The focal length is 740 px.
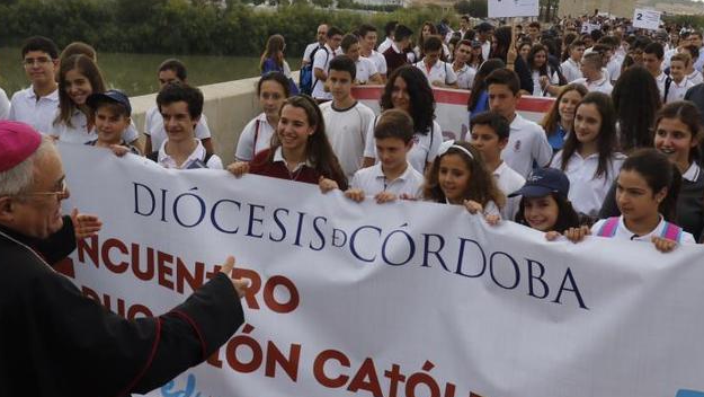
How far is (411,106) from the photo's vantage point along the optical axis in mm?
4967

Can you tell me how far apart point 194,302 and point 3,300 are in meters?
0.50

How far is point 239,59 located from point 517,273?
130 feet

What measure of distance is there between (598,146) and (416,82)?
1366 mm

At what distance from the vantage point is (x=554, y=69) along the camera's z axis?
10.1 m

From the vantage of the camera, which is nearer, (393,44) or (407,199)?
(407,199)

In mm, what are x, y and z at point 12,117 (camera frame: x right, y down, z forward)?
(-2134, -507, 4660)

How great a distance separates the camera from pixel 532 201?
3186mm

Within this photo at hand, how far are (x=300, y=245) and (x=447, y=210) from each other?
0.67 m

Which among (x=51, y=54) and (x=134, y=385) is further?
(x=51, y=54)

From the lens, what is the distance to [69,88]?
4352 millimetres

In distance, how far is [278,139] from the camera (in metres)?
3.93

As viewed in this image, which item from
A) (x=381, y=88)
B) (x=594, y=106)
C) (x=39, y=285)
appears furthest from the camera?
(x=381, y=88)

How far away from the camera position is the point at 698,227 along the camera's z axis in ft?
11.5

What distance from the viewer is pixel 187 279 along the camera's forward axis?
132 inches

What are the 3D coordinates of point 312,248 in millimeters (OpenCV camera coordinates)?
(-167, 212, 3113)

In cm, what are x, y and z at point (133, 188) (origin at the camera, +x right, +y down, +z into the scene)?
(-103, -4, 347)

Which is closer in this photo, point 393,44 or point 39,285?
point 39,285

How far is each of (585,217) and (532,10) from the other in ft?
20.1

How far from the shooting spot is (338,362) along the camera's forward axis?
305 centimetres

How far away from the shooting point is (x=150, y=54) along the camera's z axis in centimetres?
3975

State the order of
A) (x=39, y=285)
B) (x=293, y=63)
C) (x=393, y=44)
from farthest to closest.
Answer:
1. (x=293, y=63)
2. (x=393, y=44)
3. (x=39, y=285)

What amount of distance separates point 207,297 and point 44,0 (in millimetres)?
40639
